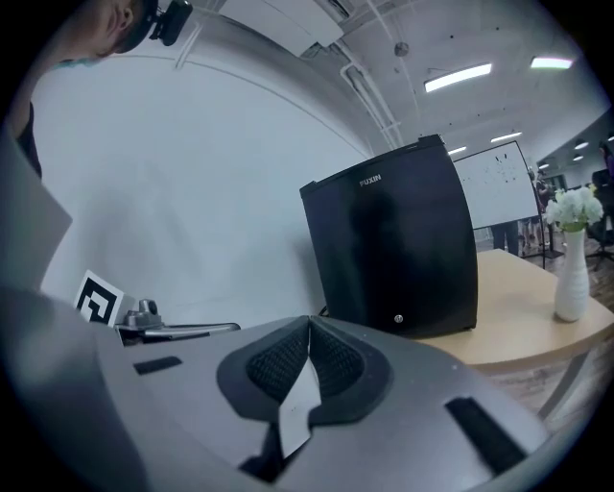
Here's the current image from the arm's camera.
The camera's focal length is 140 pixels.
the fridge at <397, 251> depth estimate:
31.4 centimeters
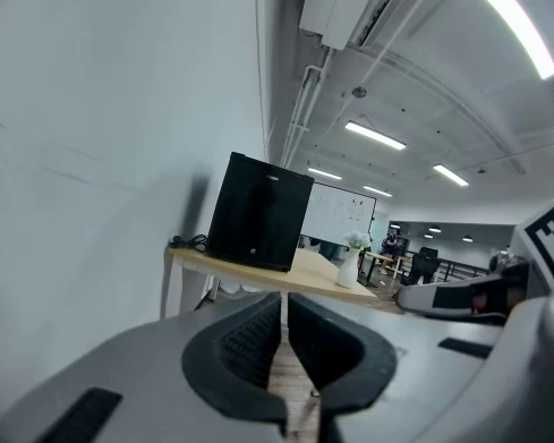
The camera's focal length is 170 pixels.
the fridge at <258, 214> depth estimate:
78.8 centimeters
